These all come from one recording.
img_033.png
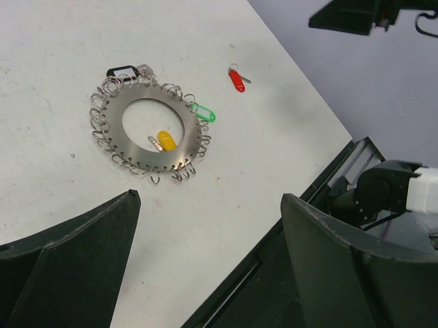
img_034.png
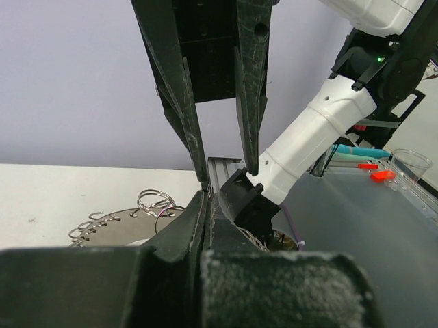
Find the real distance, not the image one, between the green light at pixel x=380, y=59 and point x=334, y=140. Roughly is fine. about 4 inches
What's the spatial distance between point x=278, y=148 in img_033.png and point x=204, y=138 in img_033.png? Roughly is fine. about 6 inches
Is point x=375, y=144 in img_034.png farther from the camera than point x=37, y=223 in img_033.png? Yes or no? yes
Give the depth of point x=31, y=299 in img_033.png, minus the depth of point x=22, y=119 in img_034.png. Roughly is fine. -22 inches
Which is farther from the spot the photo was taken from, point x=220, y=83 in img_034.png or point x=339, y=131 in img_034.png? point x=339, y=131 in img_034.png
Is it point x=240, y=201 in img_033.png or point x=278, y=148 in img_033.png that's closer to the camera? point x=240, y=201 in img_033.png
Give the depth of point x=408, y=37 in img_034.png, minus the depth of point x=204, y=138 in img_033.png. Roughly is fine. -4 inches
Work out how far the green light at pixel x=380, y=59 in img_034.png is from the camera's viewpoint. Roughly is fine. about 13 inches
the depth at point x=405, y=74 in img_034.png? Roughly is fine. about 13 inches
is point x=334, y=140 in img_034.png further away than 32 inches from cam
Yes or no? no
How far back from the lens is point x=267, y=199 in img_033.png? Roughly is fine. about 17 inches
